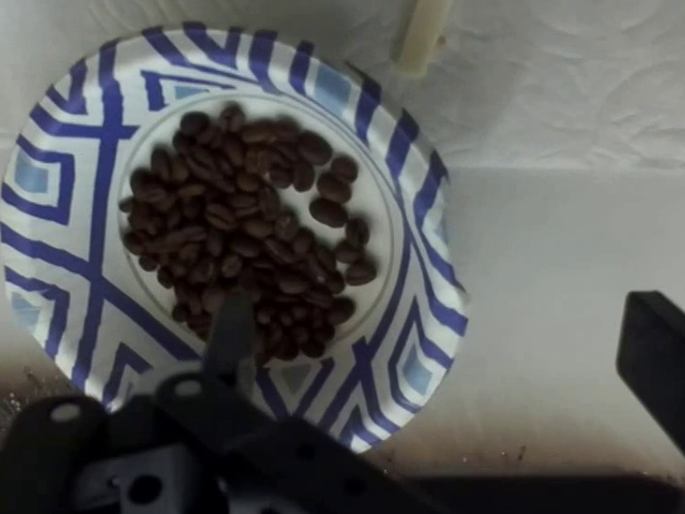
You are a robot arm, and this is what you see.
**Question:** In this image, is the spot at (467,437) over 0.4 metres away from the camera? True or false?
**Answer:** False.

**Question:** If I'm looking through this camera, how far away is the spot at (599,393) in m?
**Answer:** 0.246

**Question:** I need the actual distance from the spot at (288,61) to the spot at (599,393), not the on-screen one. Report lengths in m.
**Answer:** 0.158

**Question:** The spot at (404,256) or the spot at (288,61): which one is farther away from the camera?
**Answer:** spot at (404,256)

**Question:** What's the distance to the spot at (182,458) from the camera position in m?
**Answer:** 0.112

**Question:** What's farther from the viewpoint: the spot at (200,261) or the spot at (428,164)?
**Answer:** spot at (200,261)

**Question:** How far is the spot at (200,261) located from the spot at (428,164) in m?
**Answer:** 0.098

